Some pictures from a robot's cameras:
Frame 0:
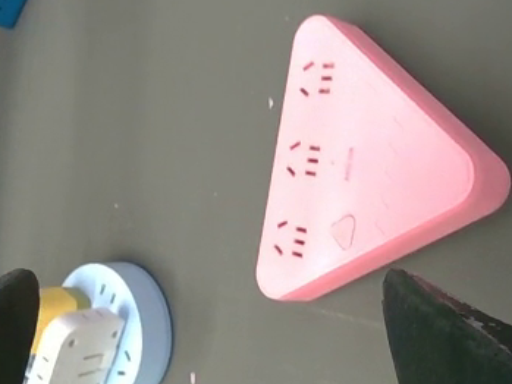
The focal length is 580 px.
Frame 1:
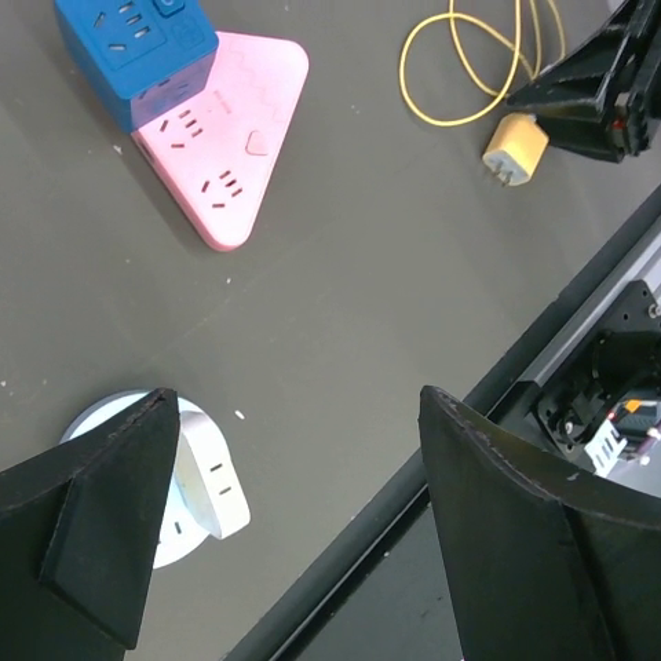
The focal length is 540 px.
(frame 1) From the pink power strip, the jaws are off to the right as seen in the photo.
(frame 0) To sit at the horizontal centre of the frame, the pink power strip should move left.
